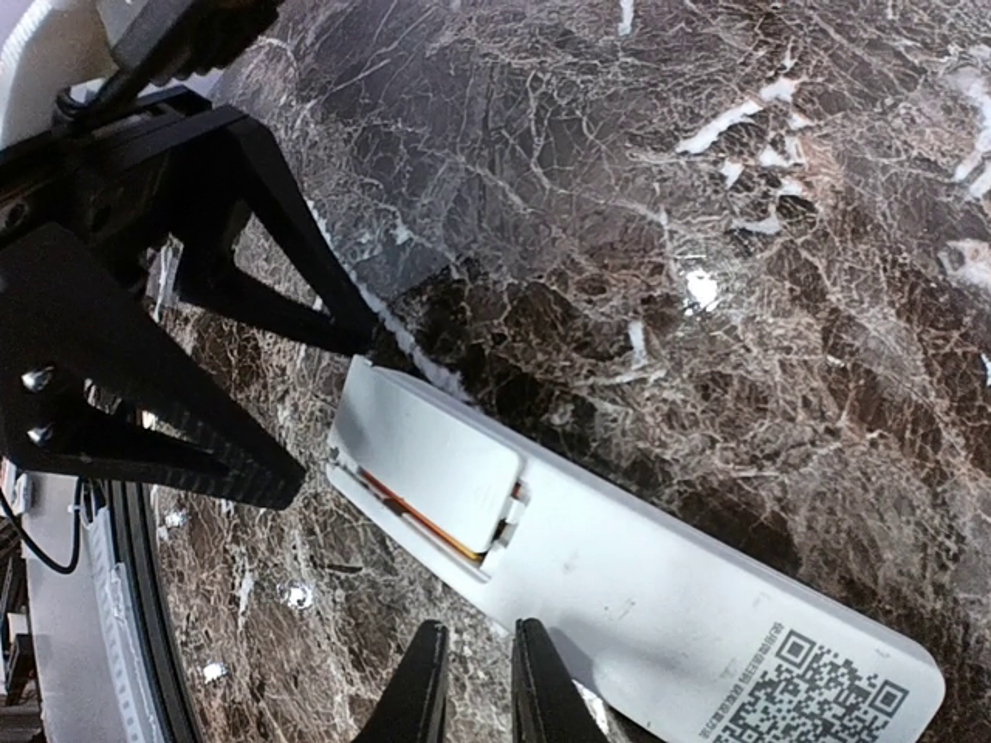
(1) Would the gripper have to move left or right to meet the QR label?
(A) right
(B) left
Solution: A
